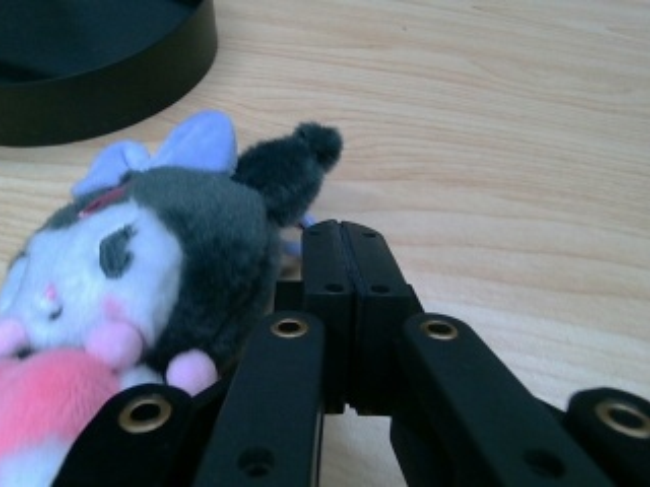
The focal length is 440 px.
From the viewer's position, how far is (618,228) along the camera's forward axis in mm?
169

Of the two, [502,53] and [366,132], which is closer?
[366,132]

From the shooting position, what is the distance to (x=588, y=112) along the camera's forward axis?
0.211 metres

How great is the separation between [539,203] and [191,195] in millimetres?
136

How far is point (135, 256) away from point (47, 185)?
11.1 cm

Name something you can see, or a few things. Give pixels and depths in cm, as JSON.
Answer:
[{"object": "plush", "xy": [147, 252], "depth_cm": 8.9}]

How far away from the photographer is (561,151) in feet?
0.635

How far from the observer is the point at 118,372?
0.265ft

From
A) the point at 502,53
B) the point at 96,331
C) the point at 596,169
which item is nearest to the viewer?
the point at 96,331

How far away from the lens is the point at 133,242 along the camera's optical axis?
0.090 m

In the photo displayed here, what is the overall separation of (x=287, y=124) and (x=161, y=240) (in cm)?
12.1

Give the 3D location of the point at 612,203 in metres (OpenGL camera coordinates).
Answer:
(0.111, 0.015, -0.176)

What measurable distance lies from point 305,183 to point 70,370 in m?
0.070

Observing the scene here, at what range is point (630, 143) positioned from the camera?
0.653 feet

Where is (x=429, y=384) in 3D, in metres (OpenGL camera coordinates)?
(0.014, -0.020, -0.062)

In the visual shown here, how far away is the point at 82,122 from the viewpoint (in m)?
0.179

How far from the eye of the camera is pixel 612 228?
169 mm

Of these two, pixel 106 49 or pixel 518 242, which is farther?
pixel 106 49
